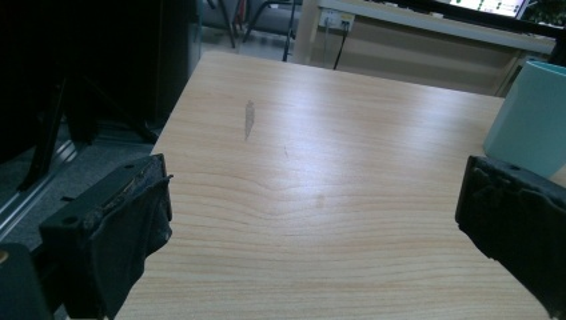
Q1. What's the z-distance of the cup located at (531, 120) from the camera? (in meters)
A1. Depth: 0.286 meters.

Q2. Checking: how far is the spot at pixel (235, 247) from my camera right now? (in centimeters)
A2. Around 16.1 centimeters.

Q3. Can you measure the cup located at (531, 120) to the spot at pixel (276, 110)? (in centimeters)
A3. Straight line: 25.9 centimeters.

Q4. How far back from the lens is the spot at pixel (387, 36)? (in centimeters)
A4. The spot at pixel (387, 36) sits about 135.7 centimeters away.

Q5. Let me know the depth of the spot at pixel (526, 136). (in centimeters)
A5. Approximately 29.4 centimeters.

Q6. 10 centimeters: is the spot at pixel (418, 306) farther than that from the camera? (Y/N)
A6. Y

